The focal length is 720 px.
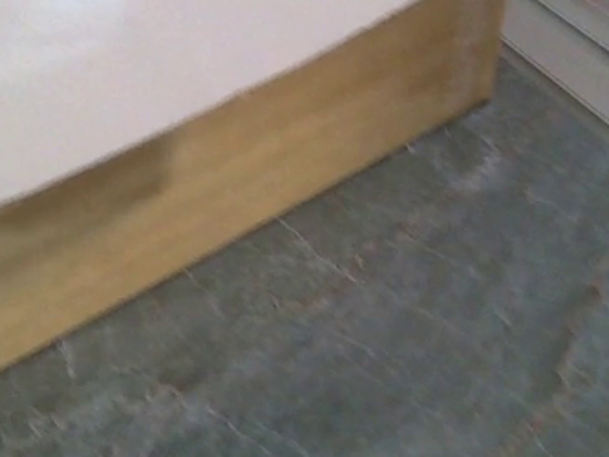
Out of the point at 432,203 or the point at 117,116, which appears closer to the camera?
the point at 117,116

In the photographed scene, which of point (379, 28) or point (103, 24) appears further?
point (103, 24)

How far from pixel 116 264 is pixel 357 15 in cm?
9.8

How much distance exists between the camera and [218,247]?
0.21m

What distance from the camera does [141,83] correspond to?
0.19 m

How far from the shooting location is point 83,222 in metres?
0.17

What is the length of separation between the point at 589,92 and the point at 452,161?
69 mm

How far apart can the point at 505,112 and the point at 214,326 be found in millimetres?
120

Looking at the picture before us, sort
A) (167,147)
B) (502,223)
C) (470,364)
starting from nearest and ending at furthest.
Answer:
(167,147)
(470,364)
(502,223)

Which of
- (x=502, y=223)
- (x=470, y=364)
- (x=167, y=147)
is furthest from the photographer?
(x=502, y=223)

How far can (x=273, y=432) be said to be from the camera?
17.8cm

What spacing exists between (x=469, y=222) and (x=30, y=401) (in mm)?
131

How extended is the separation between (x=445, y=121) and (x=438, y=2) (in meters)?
0.06

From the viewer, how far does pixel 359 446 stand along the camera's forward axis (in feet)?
0.57

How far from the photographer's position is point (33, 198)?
0.501 ft

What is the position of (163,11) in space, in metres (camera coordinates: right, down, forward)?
(-0.043, -0.066, 0.211)

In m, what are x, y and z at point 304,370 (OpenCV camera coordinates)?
(0.000, 0.036, 0.187)

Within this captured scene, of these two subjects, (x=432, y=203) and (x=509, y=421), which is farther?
(x=432, y=203)

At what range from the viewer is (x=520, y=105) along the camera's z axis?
24.0cm

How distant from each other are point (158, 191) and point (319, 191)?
0.191 feet

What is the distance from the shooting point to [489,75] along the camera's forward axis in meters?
0.23

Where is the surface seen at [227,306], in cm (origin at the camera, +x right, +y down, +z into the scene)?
(-2.1, 2.1, 19.9)

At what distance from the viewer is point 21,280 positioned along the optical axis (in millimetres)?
171
